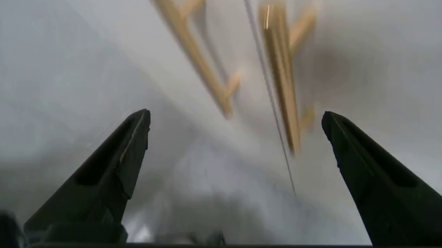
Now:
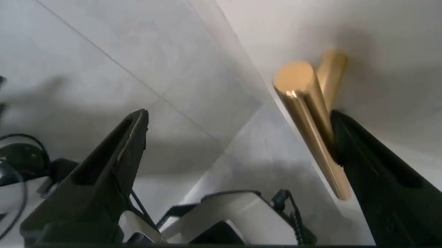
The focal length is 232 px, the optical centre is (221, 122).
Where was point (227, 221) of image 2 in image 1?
out of view
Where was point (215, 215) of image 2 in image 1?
out of view
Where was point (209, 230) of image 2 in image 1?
out of view
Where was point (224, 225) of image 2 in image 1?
out of view
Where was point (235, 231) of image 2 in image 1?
out of view
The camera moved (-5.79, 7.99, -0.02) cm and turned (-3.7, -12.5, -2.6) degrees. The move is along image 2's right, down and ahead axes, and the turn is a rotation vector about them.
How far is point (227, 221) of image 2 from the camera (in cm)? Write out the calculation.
Match in image 1: out of view, so can't triangulate
Depth by eye ~ 79.0 cm
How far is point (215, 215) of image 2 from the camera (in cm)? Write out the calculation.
Match in image 1: out of view, so can't triangulate
Depth by eye ~ 80.5 cm
